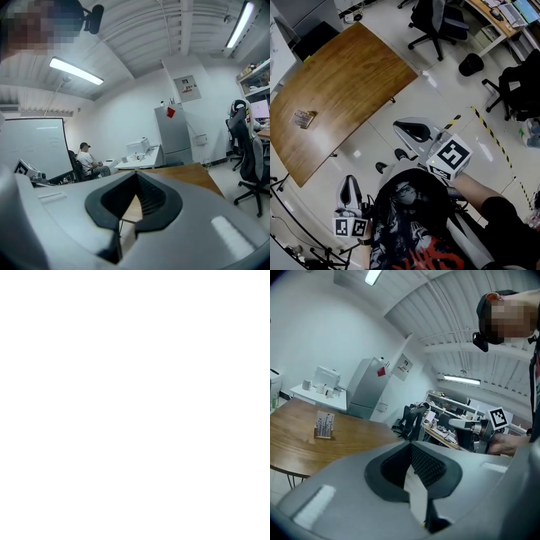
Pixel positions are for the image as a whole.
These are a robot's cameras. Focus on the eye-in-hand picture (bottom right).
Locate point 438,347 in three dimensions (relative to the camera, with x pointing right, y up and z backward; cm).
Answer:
(89.7, 155.8, -177.1)

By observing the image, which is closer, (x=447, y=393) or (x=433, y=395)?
(x=433, y=395)

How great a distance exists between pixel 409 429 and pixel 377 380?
61.20 inches

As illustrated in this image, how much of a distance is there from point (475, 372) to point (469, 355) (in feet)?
2.333

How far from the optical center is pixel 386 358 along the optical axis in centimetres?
180.9

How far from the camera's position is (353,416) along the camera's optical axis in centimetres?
129.9

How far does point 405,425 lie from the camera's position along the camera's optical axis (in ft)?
7.253

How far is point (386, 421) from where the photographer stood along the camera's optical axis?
2.303 meters

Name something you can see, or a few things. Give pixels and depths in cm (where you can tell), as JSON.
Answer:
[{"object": "table", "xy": [286, 444]}, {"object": "grey fridge", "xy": [366, 388], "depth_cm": 128.3}, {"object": "white side bench", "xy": [324, 394]}, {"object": "card stand", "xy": [324, 426]}]

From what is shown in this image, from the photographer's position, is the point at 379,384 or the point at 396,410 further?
the point at 396,410

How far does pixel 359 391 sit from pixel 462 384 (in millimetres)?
3804

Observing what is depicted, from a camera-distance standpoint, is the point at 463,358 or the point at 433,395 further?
the point at 433,395

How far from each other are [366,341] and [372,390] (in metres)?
1.150

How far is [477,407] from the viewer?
6.373 feet

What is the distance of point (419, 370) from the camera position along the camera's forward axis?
242.3 centimetres

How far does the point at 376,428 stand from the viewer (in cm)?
77.1

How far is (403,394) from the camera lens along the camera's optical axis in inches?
92.79

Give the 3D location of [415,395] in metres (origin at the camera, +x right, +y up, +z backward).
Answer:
(0.378, 0.341, -2.895)
